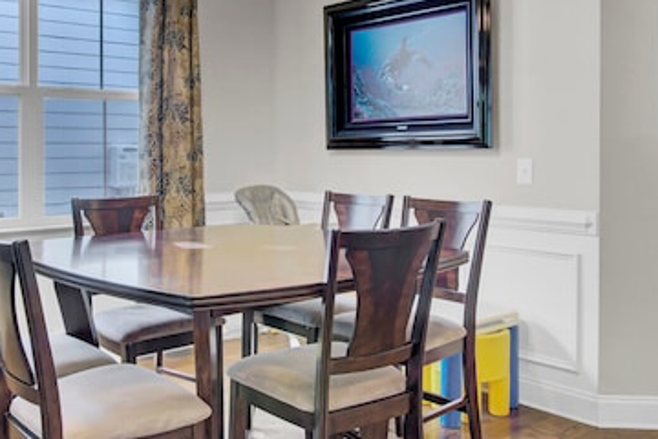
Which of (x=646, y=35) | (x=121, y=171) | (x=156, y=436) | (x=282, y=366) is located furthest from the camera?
(x=121, y=171)

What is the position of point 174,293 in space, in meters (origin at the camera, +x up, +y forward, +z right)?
(-0.18, 1.72, -0.37)

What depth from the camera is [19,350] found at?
1.69 meters

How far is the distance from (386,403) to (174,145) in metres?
2.47

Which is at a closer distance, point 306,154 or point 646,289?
point 646,289

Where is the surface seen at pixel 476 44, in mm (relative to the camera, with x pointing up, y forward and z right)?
(877, 3630, 729)

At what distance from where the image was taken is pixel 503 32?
3.57 metres

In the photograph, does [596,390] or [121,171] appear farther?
[121,171]

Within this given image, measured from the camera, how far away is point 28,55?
11.9 ft

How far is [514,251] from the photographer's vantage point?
3617mm

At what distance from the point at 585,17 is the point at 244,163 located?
2239 millimetres

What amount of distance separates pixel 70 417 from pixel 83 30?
109 inches

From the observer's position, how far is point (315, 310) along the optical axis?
9.18ft

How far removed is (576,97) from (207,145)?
7.10 ft

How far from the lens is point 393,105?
4.07 metres

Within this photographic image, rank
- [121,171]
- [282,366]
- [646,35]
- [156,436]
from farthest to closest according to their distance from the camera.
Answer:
[121,171] > [646,35] > [282,366] > [156,436]

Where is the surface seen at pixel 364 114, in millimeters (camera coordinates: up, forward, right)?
(622, 4235, 204)

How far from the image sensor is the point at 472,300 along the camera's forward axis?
284cm

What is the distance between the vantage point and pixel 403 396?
6.91 feet

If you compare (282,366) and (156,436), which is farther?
(282,366)

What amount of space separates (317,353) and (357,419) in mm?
260

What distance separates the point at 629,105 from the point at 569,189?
17.5 inches

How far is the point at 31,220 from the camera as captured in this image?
146 inches
